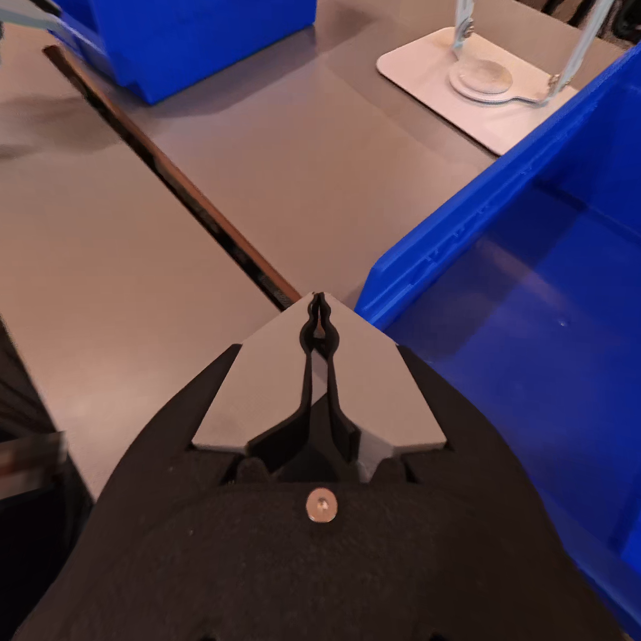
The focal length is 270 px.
the spot at pixel <57, 509> depth value: 277 mm
the spot at pixel <181, 376> depth value: 188 mm
the spot at pixel <291, 225> depth value: 240 mm
the spot at pixel <338, 34> depth value: 362 mm
